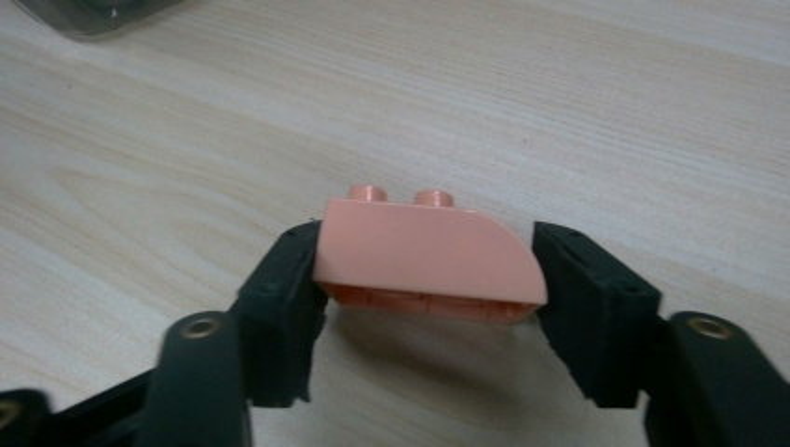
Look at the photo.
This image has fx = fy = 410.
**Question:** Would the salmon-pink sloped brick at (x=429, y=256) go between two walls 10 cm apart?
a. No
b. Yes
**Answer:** b.

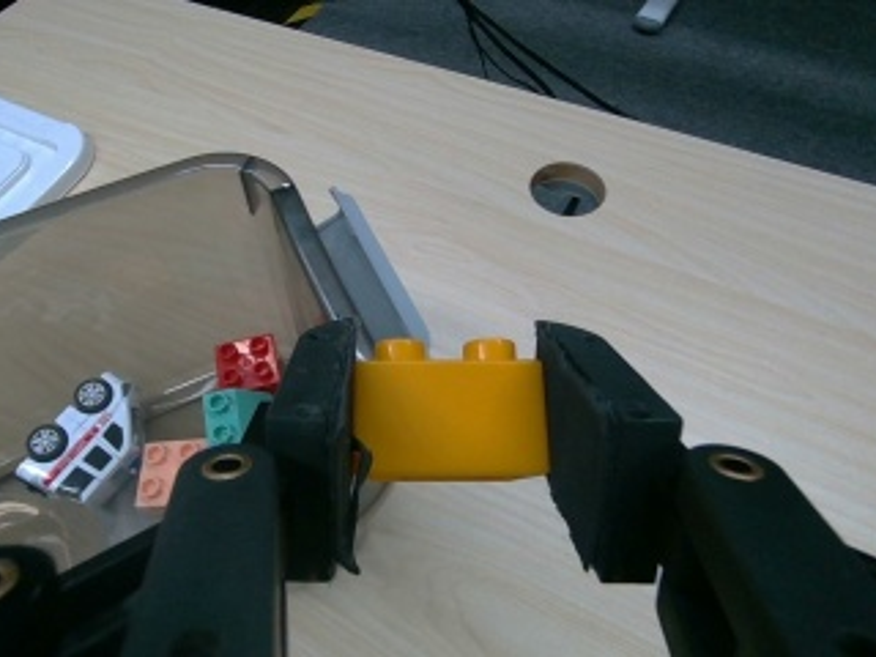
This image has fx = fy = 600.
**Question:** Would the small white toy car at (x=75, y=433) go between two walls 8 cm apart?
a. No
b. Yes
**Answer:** b.

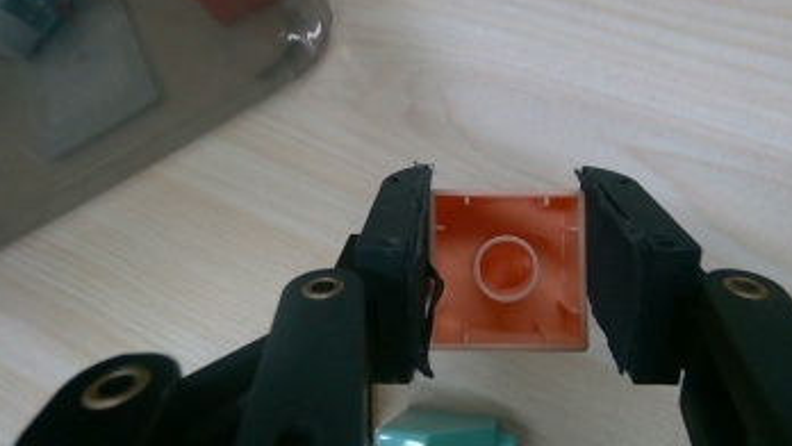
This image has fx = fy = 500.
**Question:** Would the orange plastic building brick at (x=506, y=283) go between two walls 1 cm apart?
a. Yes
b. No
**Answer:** b.

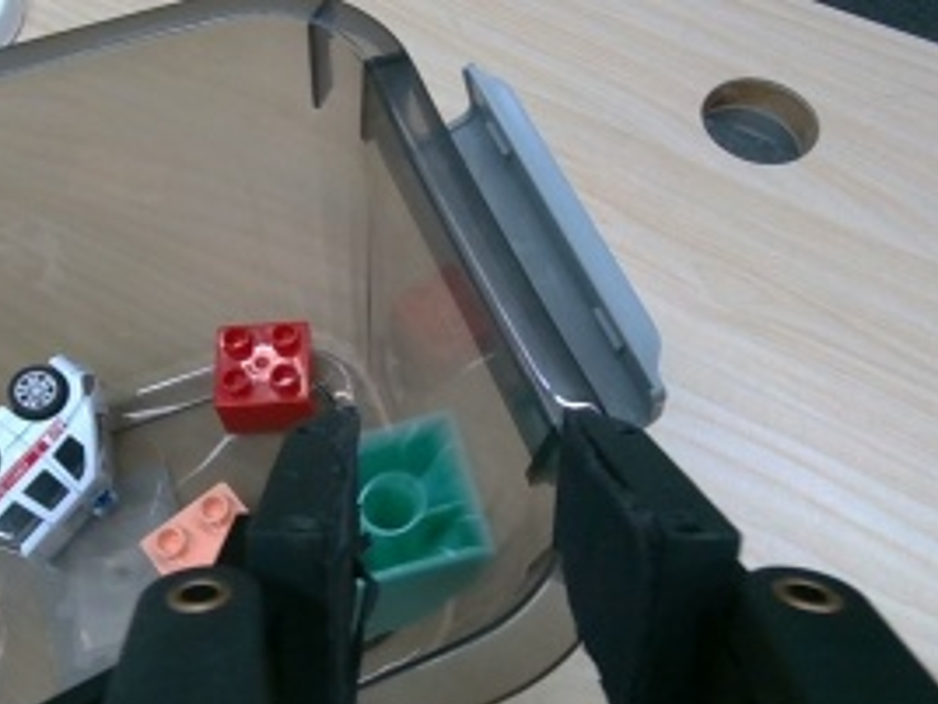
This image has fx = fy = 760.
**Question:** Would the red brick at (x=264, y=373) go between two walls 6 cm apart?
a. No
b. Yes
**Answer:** b.

